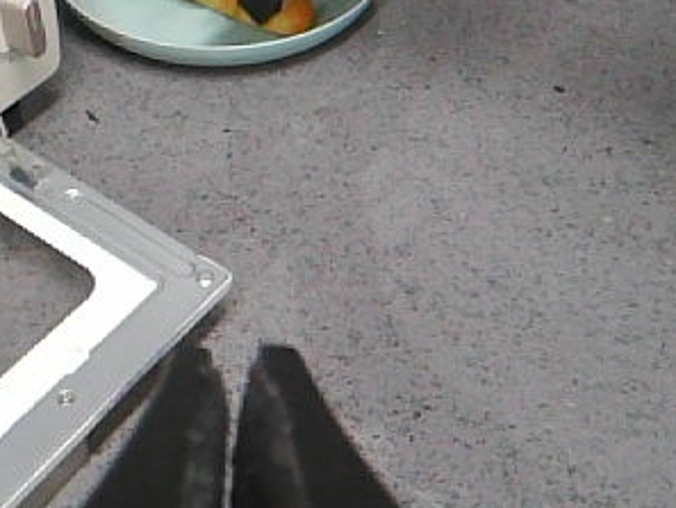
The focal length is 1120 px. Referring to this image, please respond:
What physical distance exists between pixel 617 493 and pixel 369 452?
9.1cm

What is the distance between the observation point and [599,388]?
472mm

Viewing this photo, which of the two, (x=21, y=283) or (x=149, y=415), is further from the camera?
(x=21, y=283)

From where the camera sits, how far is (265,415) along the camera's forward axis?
0.321ft

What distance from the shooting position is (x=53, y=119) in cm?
56.0

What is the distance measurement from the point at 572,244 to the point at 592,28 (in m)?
0.17

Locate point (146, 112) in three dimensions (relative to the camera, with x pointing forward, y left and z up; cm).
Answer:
(56.8, 9.8, 7.2)

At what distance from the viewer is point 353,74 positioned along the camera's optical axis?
0.60m

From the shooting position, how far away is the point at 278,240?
0.52 metres

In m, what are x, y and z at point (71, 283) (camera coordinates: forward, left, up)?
(0.480, 0.114, -0.013)

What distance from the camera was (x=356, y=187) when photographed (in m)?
0.54

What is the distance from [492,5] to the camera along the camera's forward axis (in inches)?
25.70

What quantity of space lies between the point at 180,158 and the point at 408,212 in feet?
0.38

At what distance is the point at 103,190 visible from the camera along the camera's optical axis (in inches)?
20.78

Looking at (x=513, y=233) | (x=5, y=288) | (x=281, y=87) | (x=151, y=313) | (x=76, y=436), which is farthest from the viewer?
(x=281, y=87)

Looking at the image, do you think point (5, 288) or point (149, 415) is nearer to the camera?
point (149, 415)

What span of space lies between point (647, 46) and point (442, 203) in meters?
0.18

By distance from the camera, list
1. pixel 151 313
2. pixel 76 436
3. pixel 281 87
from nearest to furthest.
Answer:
pixel 76 436 → pixel 151 313 → pixel 281 87

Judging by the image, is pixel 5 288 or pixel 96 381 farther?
pixel 5 288

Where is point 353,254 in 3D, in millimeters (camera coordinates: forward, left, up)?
(513, -7, 0)

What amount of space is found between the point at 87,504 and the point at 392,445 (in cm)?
36.9

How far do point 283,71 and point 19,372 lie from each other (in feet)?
0.81

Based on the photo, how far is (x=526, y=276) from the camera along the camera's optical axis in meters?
0.51
